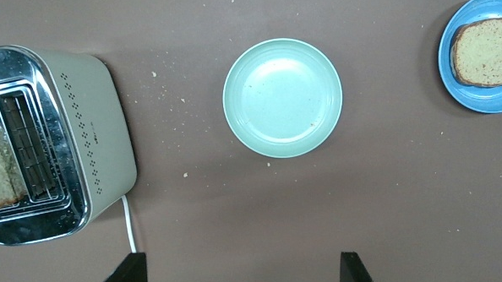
The along-axis distance from the fingertips to the plate @ (282, 89) works out to 406 mm.
Relative to the gripper's fingertips, the toaster @ (64, 160) is positioned 239 mm left, 10 mm up and 239 mm forward.
In the eye-in-hand camera, the up/down gap between the gripper's aim and the plate @ (282, 89) is 105 mm up.
Centering the tool tip on the plate @ (282, 89) calls for a sideways translation of 39 mm right.
